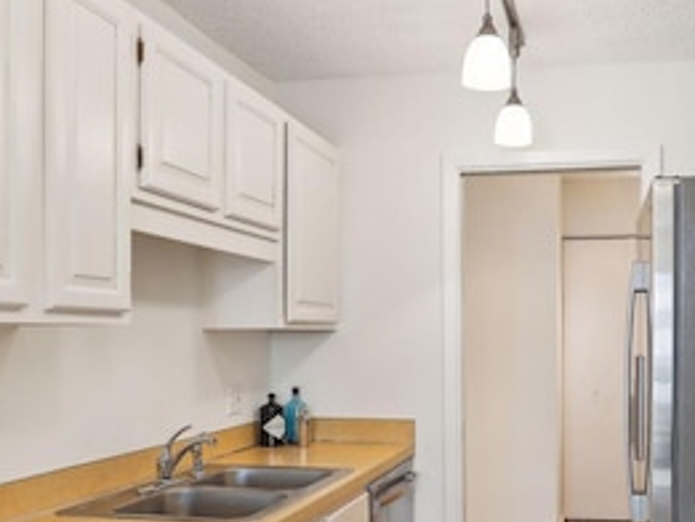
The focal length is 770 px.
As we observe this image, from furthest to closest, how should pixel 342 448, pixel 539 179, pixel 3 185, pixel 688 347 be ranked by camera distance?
pixel 539 179, pixel 342 448, pixel 688 347, pixel 3 185

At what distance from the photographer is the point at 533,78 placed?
3.25m

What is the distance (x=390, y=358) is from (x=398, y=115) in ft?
3.47

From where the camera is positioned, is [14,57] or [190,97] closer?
[14,57]

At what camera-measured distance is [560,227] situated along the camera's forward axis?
4.82 metres

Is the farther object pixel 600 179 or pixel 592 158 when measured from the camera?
pixel 600 179

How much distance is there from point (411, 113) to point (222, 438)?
1.58 metres

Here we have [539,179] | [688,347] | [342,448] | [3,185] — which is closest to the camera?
[3,185]

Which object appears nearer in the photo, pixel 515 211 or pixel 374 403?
pixel 374 403

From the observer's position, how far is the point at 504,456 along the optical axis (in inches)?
183

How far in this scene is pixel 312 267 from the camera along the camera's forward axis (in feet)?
10.1

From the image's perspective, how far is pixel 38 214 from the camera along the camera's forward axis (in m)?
1.68

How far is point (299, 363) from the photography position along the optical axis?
11.3ft

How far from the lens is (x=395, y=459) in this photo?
2935 mm

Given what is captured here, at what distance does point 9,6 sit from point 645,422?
1.97 m

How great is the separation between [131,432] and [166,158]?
91 cm

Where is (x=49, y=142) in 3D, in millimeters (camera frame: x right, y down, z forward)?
(-599, -235, 1720)

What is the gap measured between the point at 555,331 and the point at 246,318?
2.39 metres

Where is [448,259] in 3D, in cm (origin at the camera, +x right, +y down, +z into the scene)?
(45, 0, 328)

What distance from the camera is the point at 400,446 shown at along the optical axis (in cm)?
315

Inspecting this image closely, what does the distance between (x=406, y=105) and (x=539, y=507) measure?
8.64 ft

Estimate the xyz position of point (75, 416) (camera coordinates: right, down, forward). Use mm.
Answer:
(-745, 447, 2258)

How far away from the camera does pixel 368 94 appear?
3.48 meters
